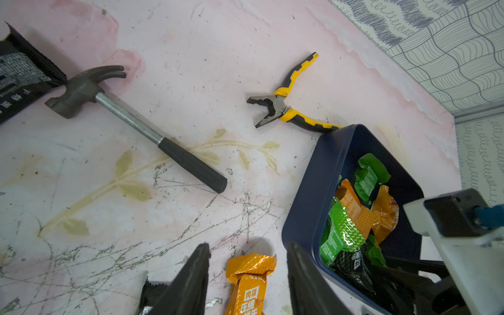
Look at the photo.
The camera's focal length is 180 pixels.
In a mirror-image copy of this photo, is the black packet seen at [46, 77] to the right or left of the orange packet seen at [384, 208]?
=> Right
Counting pixel columns from the left edge, does the green packet seen at [342, 236] come after the middle column?
=> Yes
Compared with panning left, does panning the camera right carry more or less chance of the navy storage box seen at [342, 146] blocking the middle of the view?
=> More
Which direction, left or right, is a sideways-moving arm going if it passes over the black packet seen at [46, 77] before the green packet seen at [342, 236]?
=> Right
